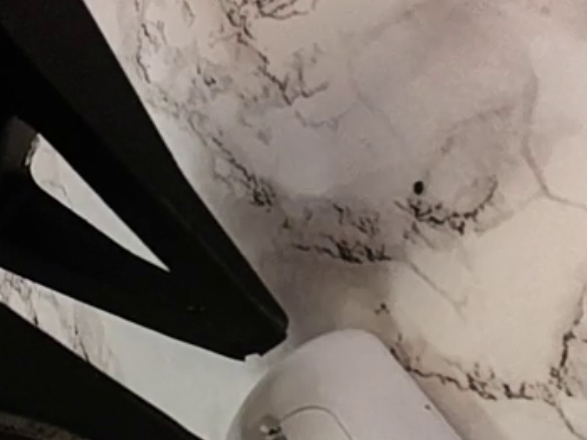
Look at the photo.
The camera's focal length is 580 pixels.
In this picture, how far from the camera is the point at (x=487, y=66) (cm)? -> The depth is 11.5 centimetres.
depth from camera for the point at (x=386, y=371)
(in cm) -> About 10.1 centimetres.
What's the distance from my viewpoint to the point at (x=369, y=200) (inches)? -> Depth: 4.9 inches.
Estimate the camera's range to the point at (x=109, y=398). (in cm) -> The depth is 6.7 centimetres.
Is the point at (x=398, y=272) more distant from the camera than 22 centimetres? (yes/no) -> no
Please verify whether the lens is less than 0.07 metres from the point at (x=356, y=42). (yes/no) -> no
